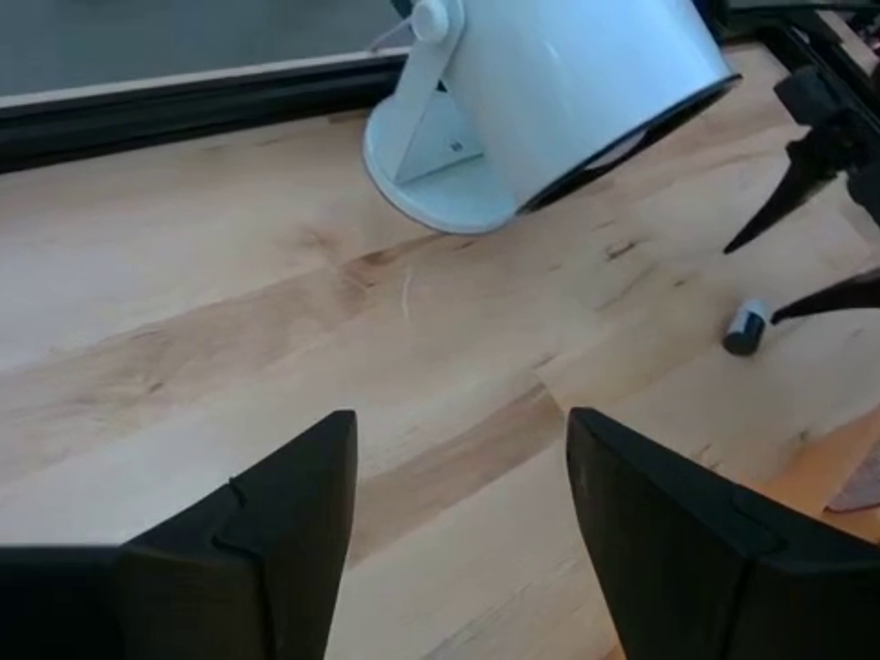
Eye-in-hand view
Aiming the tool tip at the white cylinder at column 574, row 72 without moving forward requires 51 mm right and 73 mm up.
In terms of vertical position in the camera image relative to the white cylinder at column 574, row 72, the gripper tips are further down.
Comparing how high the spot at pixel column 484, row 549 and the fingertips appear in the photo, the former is lower.
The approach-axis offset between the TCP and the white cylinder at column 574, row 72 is 151 mm.
